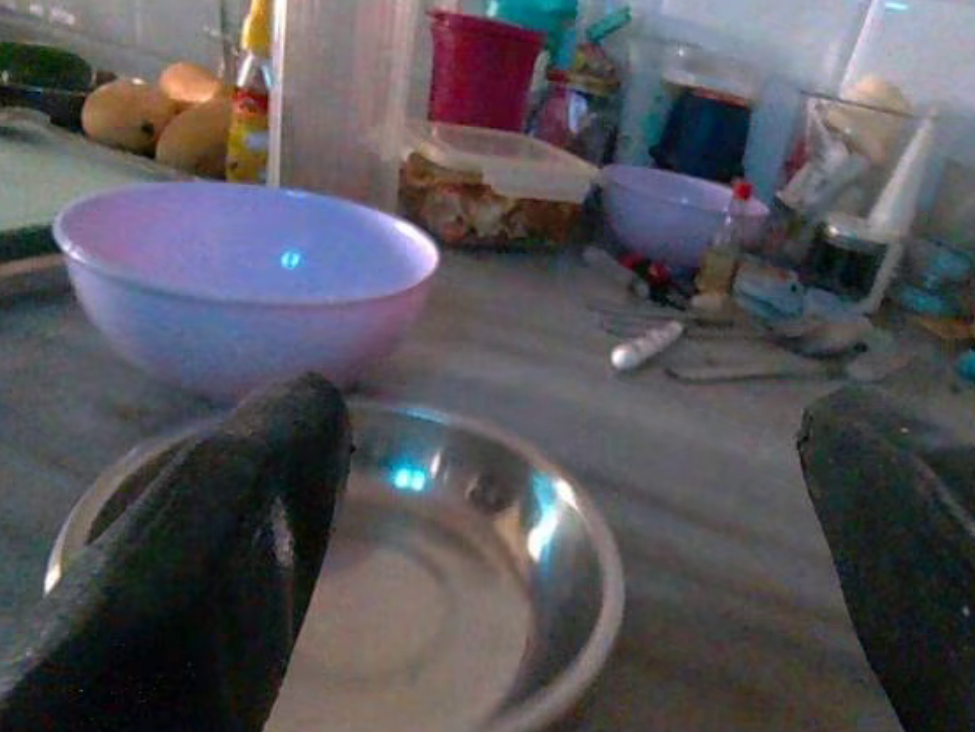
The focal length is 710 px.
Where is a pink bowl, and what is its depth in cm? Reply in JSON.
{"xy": [345, 275], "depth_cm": 35.6}
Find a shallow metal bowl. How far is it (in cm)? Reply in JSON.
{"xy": [461, 622], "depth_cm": 20.3}
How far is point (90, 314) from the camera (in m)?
0.262
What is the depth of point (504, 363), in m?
0.380
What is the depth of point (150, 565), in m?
0.059
